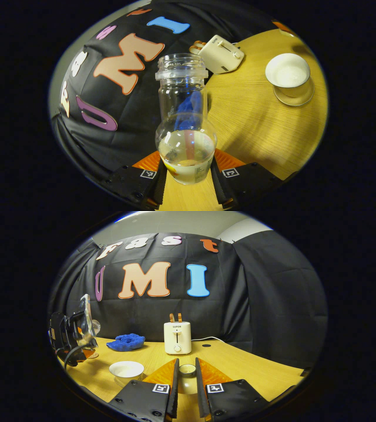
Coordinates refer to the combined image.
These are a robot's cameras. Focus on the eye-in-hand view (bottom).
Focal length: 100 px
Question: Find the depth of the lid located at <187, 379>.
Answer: 9.3 centimetres.

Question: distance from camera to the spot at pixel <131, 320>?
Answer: 60.8 centimetres.

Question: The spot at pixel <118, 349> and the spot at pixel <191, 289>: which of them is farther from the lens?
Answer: The spot at pixel <191, 289>.

